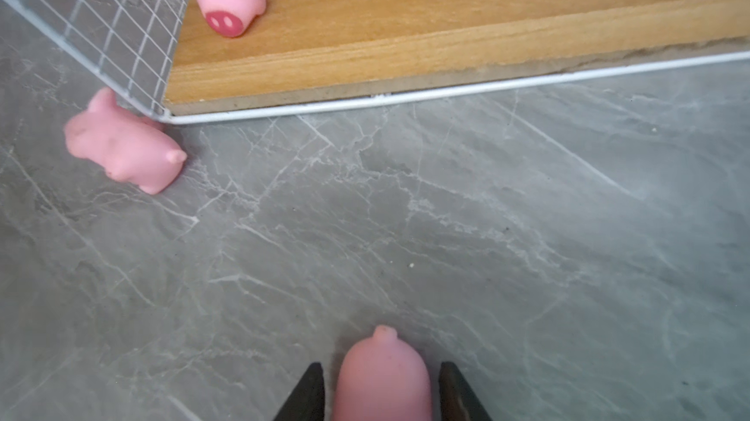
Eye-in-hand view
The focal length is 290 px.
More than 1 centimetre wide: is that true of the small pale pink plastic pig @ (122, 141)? Yes
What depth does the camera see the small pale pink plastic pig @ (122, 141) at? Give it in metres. About 0.117 metres.
